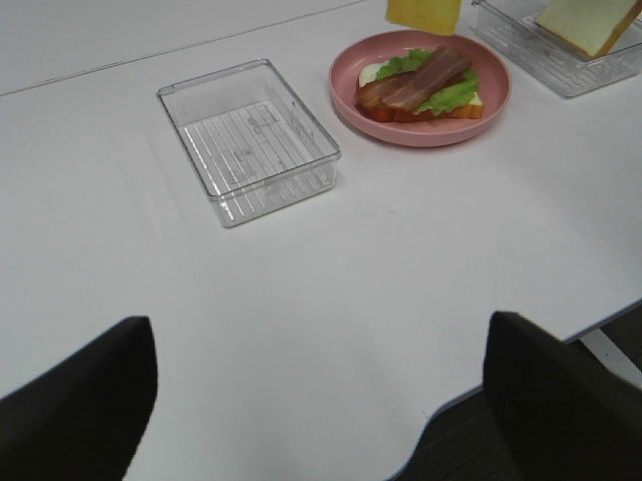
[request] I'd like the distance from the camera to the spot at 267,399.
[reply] around 0.362 m
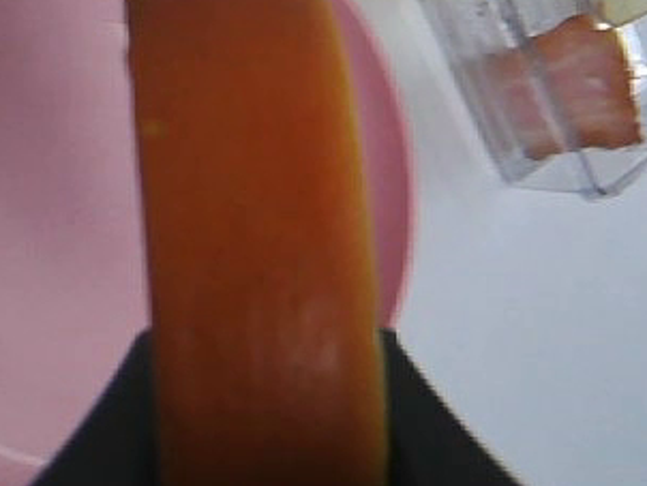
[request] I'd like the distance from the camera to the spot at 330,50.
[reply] around 0.092 m
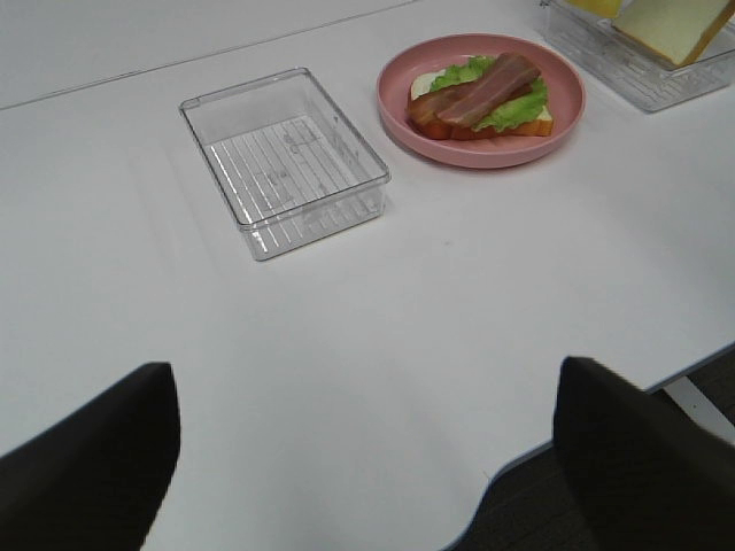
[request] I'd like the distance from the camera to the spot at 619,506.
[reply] around 0.096 m
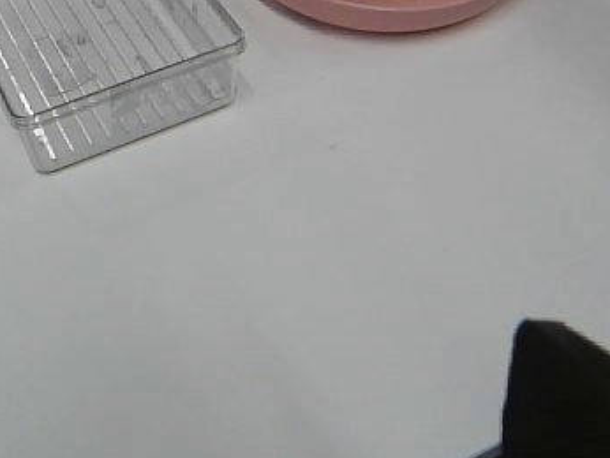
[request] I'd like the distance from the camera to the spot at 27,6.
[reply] around 0.541 m
